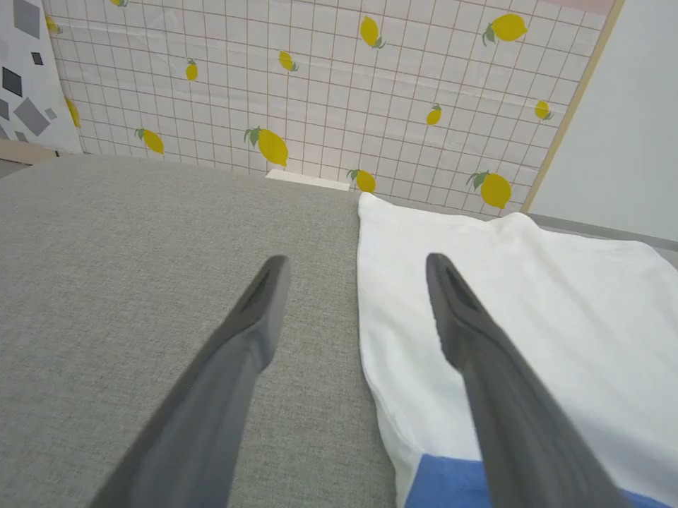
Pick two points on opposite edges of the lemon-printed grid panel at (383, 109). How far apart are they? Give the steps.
Actual span ≈ 125.7 cm
Opposite edges: (77, 109), (568, 109)
Span in pixels = 568 - 77 = 491 px
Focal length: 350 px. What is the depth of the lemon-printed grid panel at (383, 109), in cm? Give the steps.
Depth = focal length · actual span / span in pixels = 350 · 125.7 / 491 = 89.6 cm
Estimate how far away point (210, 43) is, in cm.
79.5
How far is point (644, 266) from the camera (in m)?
0.357
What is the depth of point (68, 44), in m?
0.837
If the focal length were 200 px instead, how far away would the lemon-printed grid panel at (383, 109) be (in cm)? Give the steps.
Depth = focal length · actual span / span in pixels = 200 · 125.7 / 491 = 51.2 cm
